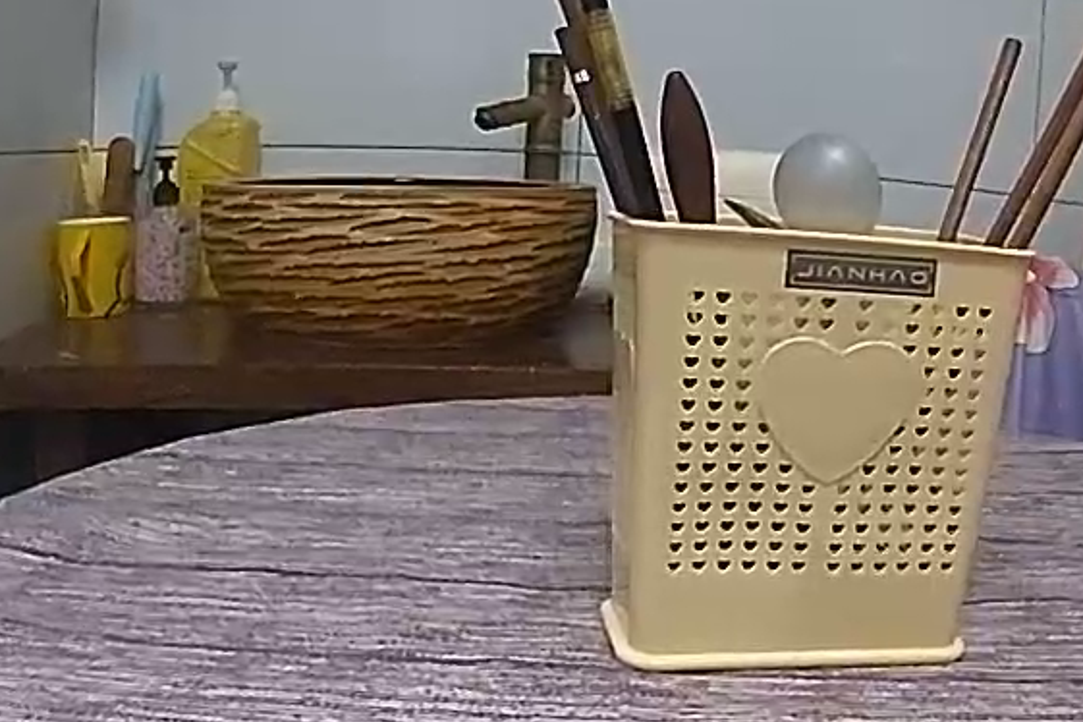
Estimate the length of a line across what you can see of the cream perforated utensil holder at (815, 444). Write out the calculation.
Physical size ≈ 13.6 cm
Edges: (612, 443), (990, 463)
Apparent size = sqrt((990 - 612)^2 + (463 - 443)^2) = 379 px
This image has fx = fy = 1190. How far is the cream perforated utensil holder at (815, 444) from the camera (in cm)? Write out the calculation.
Depth = focal length * physical size / apparent size = 1190 * 13.6 / 379 = 42.7 cm
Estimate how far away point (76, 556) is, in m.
0.481
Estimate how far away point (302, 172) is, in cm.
133.5
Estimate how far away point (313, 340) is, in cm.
102.2
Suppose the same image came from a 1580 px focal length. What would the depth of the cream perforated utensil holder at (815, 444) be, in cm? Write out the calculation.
Depth = focal length * physical size / apparent size = 1580 * 13.6 / 379 = 56.7 cm
